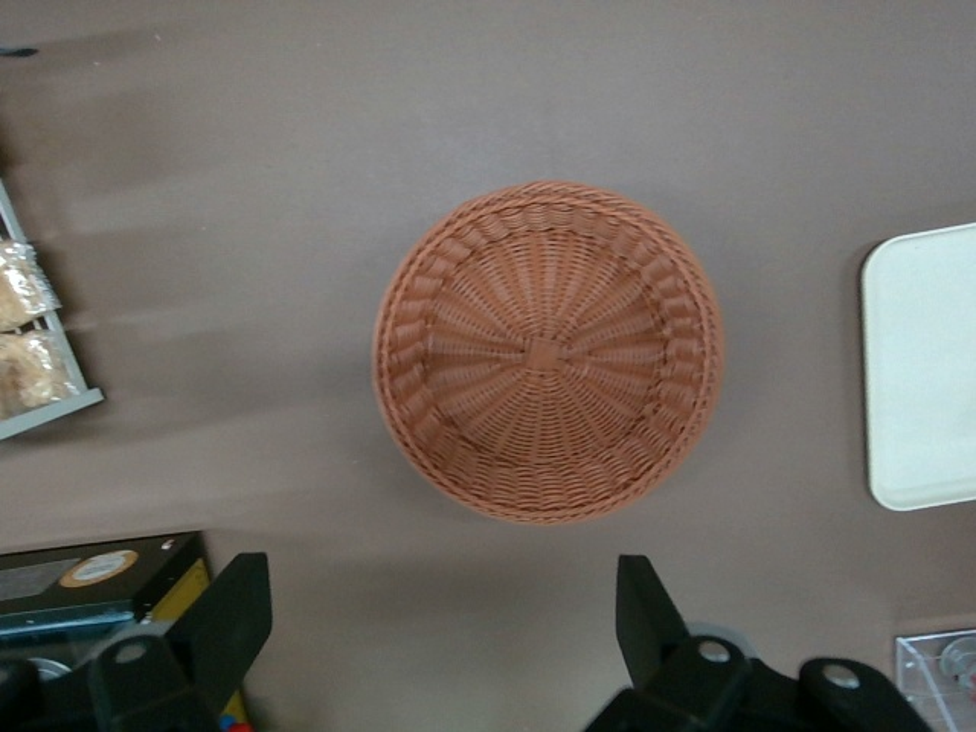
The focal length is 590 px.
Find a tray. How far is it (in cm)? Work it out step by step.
Pixel: (924, 366)
Endpoints: (918, 234), (918, 508)
Span in the image = 508 - 234 = 274 px
Physical span ≈ 26.4 cm
Distance = focal length * physical span / span in the image = 590 * 26.4 / 274 = 56.8 cm
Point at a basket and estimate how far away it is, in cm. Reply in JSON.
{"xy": [546, 351], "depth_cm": 53.4}
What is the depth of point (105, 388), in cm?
56.1
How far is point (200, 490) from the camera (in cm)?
58.3
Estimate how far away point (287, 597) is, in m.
0.608
